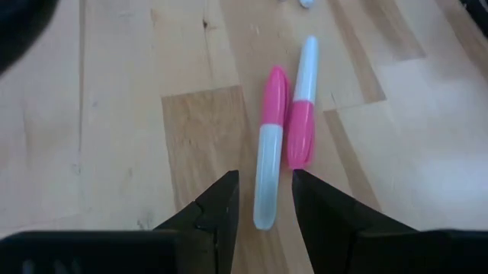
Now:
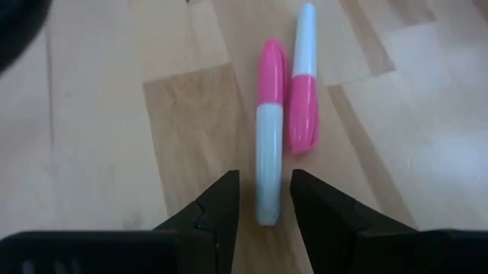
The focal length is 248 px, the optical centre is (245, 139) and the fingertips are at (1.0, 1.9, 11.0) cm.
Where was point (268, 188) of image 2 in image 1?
[265, 196]
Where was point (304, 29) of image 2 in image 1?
[307, 60]
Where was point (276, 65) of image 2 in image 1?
[279, 90]
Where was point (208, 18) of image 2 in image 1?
[222, 45]
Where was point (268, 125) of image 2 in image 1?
[269, 143]
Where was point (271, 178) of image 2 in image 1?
[269, 188]
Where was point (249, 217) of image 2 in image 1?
[248, 220]
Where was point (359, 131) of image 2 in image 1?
[349, 152]
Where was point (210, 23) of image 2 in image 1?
[224, 49]
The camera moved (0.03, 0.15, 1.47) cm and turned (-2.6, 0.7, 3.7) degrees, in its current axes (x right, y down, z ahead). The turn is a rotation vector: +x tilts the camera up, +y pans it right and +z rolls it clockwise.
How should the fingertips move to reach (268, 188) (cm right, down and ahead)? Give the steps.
Same point in image 1: (265, 196)
Lens distortion: small
Without the rotation = (265, 196) rotated by (2.6, -0.7, -3.7) degrees = (265, 183)
Disparity in y = 183 − 188 = -5 px, too small to triangulate
Depth by eye ≈ 9.9 cm
Right of the camera = (x − centre x) × depth ÷ focal length = (268 − 245) × 9.9 ÷ 248 = 0.9 cm
Down from the camera = (y − centre y) × depth ÷ focal length = (188 − 139) × 9.9 ÷ 248 = 2.0 cm
From the fingertips = (right, down, depth) − fingertips = (0.9, 2.0, 9.9) − (1.0, 1.9, 11.0) = (-0.1, 0.1, -1.1) cm
Would closing now pinch that exact spot? yes
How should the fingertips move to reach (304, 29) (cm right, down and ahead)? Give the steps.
Same point in image 1: (307, 60)
Lens distortion: small
Without the rotation = (307, 60) rotated by (2.6, -0.7, -3.7) degrees = (299, 44)
Disparity in y = 44 − 29 = 15 px
Pixels from centre = 44 − 139 = -95 px
Depth = (focal length × move down − pixels from centre × move ahead) ÷ disparity = (248 × 0.15 − (-95) × 1.47) ÷ 15 = (37.2 − (-139.65)) ÷ 15 = 176.85 ÷ 15 = 11.8 cm
Right of the camera = (x − centre x) × depth ÷ focal length = (304 − 245) × 11.8 ÷ 248 = 2.8 cm
Down from the camera = (y − centre y) × depth ÷ focal length = (29 − 139) × 11.8 ÷ 248 = -5.2 cm
From the fingertips = (right, down, depth) − fingertips = (2.8, -5.2, 11.8) − (1.0, 1.9, 11.0) = (1.8, -7.1, 0.8) cm
Would closing now pinch that exact spot? no
